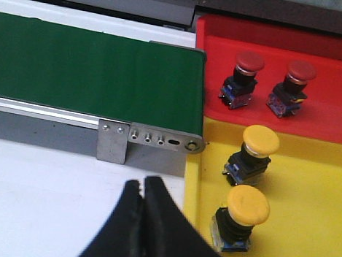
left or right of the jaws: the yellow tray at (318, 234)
right
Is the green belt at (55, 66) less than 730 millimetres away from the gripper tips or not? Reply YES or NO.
YES
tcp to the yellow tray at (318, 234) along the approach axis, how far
21.8 centimetres
